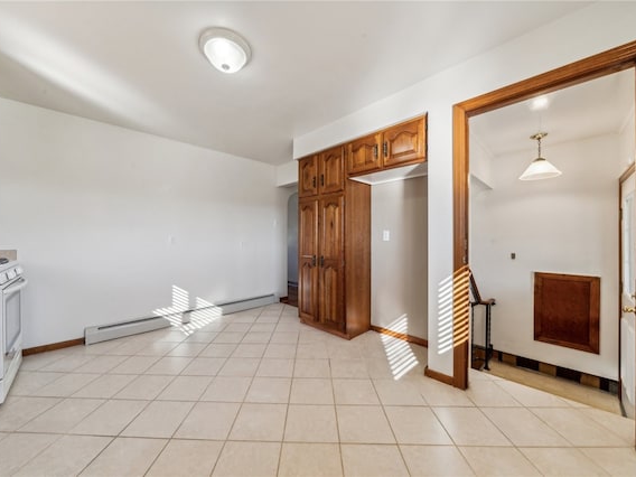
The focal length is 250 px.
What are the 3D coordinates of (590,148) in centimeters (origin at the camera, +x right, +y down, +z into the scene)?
(344, -114, 340)

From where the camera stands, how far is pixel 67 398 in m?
1.79

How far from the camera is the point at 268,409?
1.74 meters

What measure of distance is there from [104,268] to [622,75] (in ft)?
17.3

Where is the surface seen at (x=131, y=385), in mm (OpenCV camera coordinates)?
(-1507, 1183, 1970)

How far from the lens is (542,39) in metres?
1.71

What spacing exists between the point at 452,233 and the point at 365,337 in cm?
168

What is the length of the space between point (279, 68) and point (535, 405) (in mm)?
3131

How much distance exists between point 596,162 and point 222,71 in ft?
14.7

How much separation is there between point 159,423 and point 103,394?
67 centimetres

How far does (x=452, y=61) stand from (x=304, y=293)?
2.92 m

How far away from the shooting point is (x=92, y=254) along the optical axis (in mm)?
2799

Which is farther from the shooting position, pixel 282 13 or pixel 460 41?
pixel 460 41

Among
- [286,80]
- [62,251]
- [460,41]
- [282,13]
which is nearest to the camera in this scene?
[282,13]

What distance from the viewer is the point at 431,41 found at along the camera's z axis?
1800mm

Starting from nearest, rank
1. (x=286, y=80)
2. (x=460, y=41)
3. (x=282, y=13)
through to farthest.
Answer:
(x=282, y=13) → (x=460, y=41) → (x=286, y=80)

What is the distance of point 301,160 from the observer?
3507mm

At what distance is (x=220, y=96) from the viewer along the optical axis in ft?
7.88

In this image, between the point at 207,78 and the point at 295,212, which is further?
the point at 295,212

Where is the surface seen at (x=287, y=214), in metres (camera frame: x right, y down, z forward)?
(-0.63, -0.48, 5.00)

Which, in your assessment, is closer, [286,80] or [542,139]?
[286,80]

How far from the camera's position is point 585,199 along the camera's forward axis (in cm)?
344

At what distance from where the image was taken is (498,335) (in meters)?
4.04
